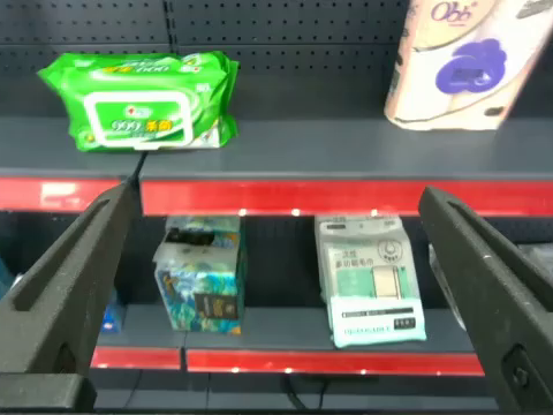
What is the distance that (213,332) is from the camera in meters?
0.759

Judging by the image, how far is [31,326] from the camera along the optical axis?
0.072 m

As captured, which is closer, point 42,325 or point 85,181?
point 42,325

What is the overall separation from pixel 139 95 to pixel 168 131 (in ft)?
0.174

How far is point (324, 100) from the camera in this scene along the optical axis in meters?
0.600

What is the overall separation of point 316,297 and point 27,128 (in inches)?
23.86

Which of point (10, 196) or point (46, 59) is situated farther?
point (46, 59)

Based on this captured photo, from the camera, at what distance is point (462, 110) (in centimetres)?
51.1

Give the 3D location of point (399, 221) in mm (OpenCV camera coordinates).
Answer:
(251, 31, 808)

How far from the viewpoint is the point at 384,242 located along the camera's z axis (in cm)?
77.2

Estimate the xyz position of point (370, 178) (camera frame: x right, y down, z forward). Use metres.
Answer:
(0.107, -0.033, 0.449)

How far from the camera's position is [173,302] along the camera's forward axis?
0.692 m

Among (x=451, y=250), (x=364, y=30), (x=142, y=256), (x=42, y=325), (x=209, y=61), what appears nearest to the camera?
(x=42, y=325)

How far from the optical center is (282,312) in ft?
2.586

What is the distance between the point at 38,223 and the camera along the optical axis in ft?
2.604

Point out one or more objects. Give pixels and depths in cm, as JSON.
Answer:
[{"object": "green wet-wipe pack", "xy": [139, 102], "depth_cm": 42.0}, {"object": "toilet rolls", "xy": [467, 63], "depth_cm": 46.6}]

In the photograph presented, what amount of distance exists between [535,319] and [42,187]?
50.5 cm

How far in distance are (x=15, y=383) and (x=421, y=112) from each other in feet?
1.740
